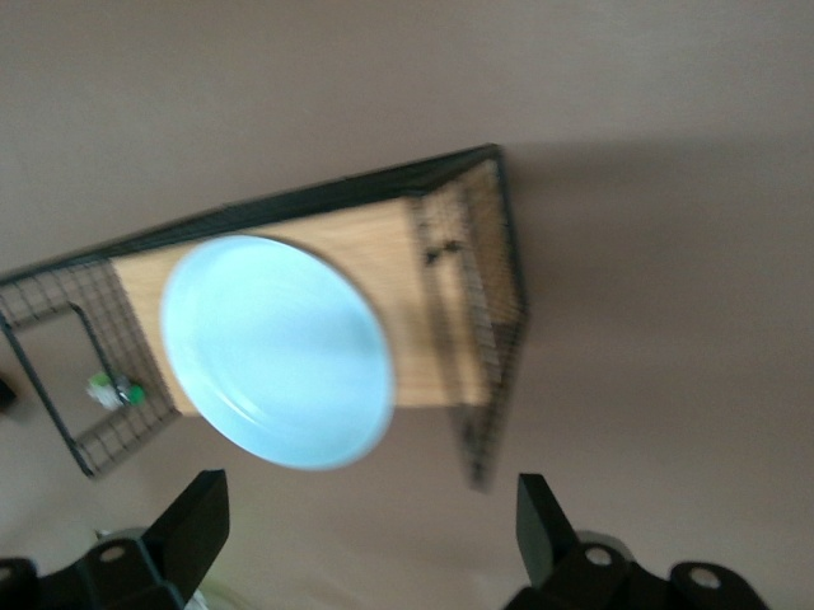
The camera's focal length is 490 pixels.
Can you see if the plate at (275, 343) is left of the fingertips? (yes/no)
Yes
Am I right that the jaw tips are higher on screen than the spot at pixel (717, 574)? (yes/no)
Yes
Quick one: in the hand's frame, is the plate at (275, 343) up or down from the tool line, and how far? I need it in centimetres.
Up: 1.7 cm
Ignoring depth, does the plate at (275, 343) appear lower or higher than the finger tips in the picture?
Higher
